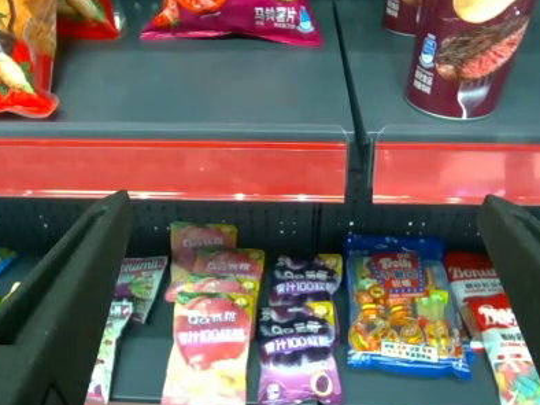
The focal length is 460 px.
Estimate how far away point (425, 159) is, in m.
0.299
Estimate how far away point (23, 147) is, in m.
0.315
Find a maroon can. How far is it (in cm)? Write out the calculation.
Pixel: (477, 8)
Opposite edges: (418, 30), (515, 50)
Size in the image = √((515 − 418)² + (50 − 30)²) = 99 px
Real size ≈ 6.2 cm
Depth = focal length × real size ÷ size in the image = 460 × 6.2 ÷ 99 = 28.8 cm
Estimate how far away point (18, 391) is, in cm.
7.1
